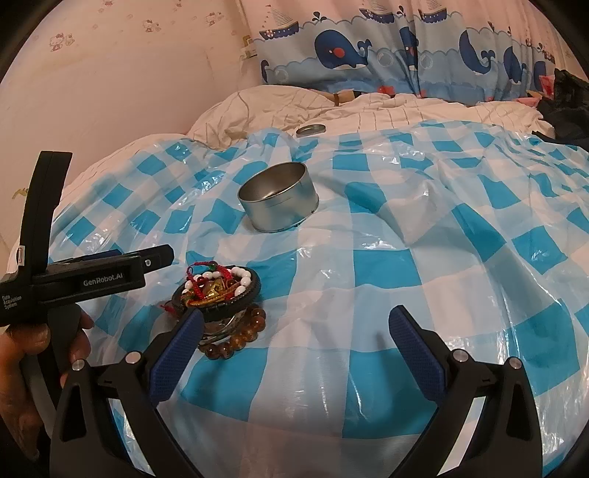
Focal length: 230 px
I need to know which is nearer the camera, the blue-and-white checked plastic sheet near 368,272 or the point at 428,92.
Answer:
The blue-and-white checked plastic sheet near 368,272.
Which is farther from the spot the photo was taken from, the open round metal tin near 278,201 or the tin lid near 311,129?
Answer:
The tin lid.
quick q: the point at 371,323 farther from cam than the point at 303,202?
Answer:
Nope.
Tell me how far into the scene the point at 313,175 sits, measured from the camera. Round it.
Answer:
13 inches.
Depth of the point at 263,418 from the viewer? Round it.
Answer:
4 inches.
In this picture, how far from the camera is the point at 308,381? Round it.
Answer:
5 inches.
